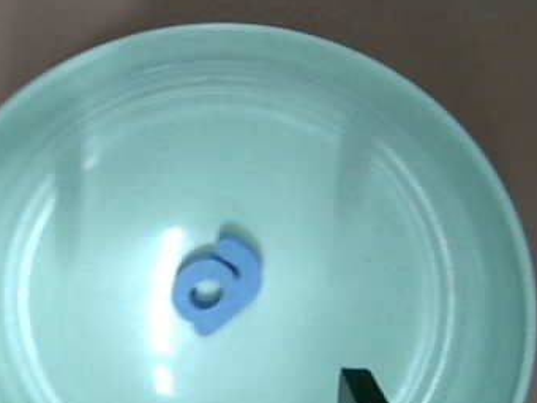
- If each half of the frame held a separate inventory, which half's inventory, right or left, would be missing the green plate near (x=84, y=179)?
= right
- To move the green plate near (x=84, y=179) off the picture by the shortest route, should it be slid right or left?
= left
